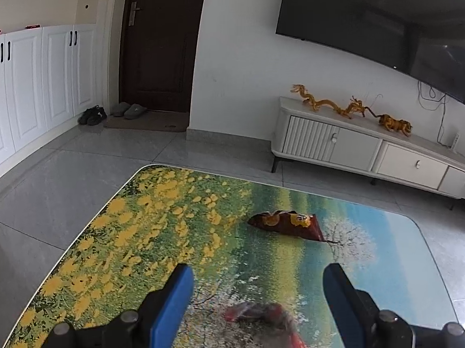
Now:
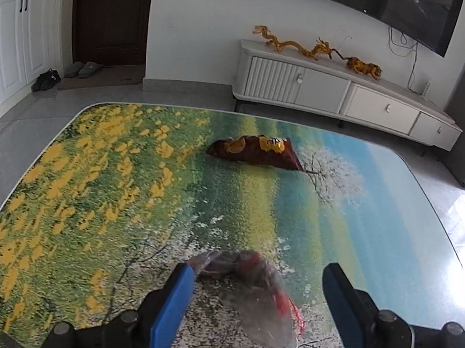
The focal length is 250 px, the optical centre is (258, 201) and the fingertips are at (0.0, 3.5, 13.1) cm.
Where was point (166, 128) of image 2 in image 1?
[215, 197]
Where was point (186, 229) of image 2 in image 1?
[230, 284]
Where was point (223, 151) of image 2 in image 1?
[261, 223]
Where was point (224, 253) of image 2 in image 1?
[257, 304]
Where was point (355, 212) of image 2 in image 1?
[364, 276]
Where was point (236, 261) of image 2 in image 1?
[265, 310]
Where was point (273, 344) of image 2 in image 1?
out of view
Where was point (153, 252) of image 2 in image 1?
[204, 299]
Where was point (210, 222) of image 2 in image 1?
[248, 280]
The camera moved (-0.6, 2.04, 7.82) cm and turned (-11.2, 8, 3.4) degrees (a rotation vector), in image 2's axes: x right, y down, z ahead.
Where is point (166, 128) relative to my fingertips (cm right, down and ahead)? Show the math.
In image 1: (215, 197)
Lens distortion: too large to triangulate
Depth ≈ 32.3 cm
Right of the camera ≈ -12.9 cm
Down from the camera ≈ -10.2 cm
From the fingertips = (right, down, depth) - fingertips = (-12.9, -10.2, 32.3) - (0.0, 3.5, 13.1) = (-12.9, -13.7, 19.2) cm
If I closed now, would that point be between the fingertips? no
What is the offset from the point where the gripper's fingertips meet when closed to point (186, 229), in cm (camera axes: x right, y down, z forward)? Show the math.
In image 1: (230, 284)
Lens distortion: too large to triangulate
Depth ≈ 21.6 cm
Right of the camera ≈ -6.5 cm
Down from the camera ≈ 2.5 cm
From the fingertips = (right, down, depth) - fingertips = (-6.5, 2.5, 21.6) - (0.0, 3.5, 13.1) = (-6.5, -1.0, 8.5) cm
If I closed now, would that point be between the fingertips? no
